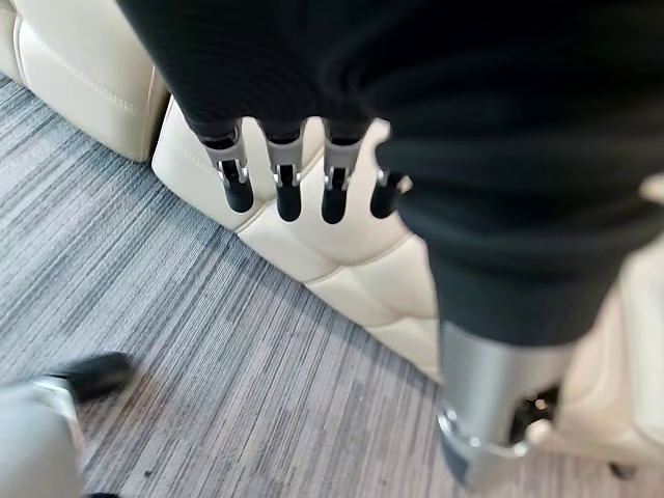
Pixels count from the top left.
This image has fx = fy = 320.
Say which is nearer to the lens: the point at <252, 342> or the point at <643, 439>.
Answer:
The point at <252, 342>
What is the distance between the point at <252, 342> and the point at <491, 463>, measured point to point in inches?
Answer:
24.6 inches
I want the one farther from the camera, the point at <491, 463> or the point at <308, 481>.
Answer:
The point at <308, 481>
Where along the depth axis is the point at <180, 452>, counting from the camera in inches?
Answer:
21.7 inches
